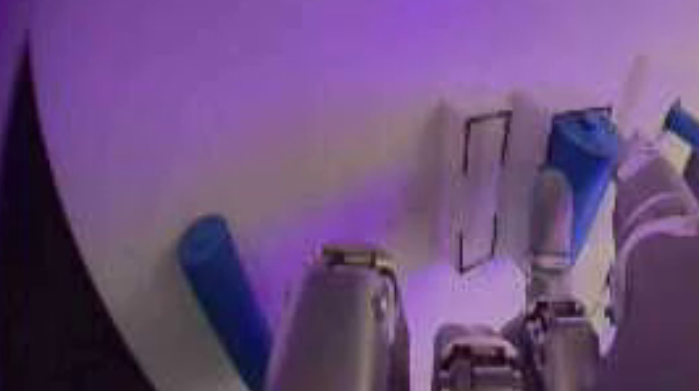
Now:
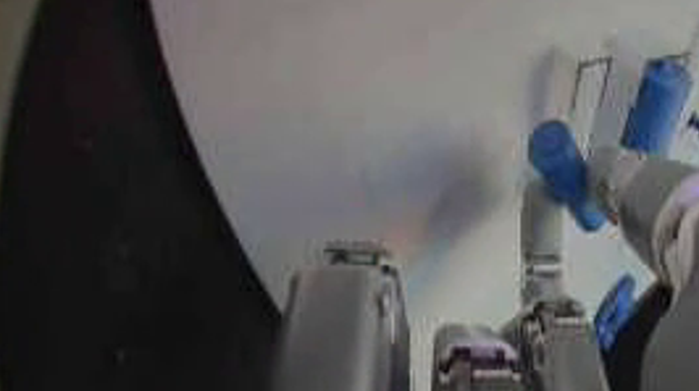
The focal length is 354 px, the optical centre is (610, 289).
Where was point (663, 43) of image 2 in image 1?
[576, 95]
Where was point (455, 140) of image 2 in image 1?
[331, 203]
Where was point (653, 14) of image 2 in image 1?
[569, 64]
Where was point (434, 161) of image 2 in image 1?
[309, 226]
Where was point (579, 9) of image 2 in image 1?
[473, 57]
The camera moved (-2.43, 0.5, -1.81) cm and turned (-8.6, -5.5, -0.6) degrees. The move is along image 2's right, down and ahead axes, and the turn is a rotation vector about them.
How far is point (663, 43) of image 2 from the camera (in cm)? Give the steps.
In image 1: (576, 95)
Lens distortion: too large to triangulate
Estimated depth ≈ 17.1 cm
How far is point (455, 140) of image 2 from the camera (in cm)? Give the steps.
In image 1: (331, 203)
Lens distortion: too large to triangulate
Estimated depth ≈ 10.9 cm
